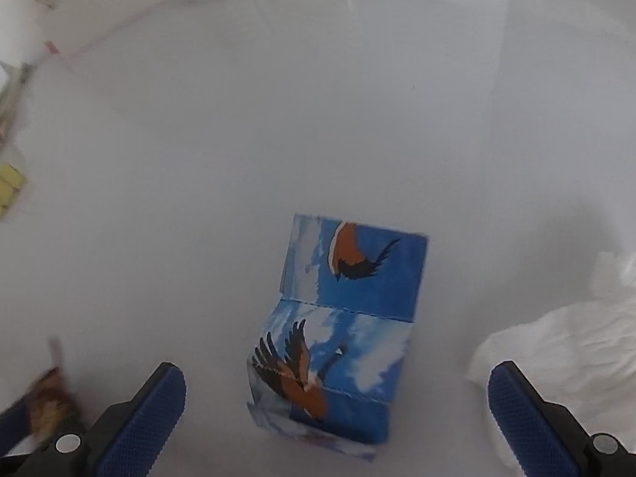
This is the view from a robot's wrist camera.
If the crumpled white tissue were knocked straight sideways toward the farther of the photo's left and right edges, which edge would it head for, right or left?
left
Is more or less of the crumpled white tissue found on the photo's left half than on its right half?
less
